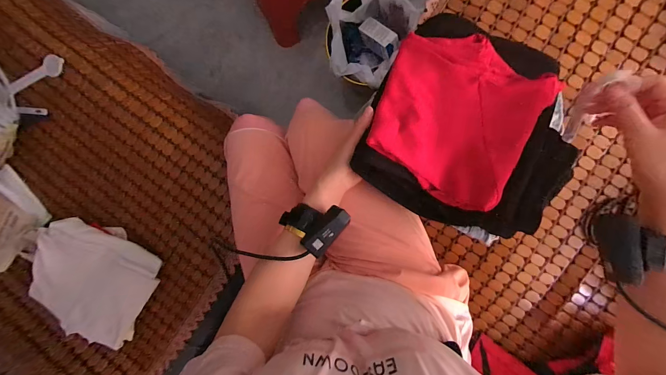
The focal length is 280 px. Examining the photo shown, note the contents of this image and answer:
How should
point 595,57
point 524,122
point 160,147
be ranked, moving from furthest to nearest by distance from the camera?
point 160,147, point 595,57, point 524,122

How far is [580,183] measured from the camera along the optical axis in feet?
1.499

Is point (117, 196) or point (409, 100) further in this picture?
point (117, 196)

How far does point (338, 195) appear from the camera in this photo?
0.419 m

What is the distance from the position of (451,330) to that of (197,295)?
0.473 m

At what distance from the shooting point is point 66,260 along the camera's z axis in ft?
1.756

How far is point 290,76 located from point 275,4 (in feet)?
0.684

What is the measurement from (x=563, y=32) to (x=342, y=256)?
19.36 inches

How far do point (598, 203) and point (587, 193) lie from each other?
2.3 cm

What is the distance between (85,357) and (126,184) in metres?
0.373

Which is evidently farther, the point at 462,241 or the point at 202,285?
the point at 202,285

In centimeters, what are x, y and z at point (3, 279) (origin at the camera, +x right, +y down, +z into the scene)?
(-71.1, 19.8, 60.4)

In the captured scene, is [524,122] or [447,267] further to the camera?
[447,267]

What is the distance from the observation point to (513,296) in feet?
1.599

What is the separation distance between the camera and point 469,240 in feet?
1.633

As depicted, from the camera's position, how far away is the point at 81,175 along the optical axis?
0.540 meters

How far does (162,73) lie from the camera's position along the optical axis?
61.2 cm

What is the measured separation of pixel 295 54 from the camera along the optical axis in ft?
3.061

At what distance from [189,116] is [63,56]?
23.7 centimetres

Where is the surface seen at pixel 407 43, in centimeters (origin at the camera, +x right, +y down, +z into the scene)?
(10.3, -19.8, 38.6)

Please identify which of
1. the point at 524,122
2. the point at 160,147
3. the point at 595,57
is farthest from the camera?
the point at 160,147

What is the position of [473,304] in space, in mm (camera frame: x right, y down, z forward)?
(256, 213, 509)

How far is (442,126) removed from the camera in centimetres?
38.2
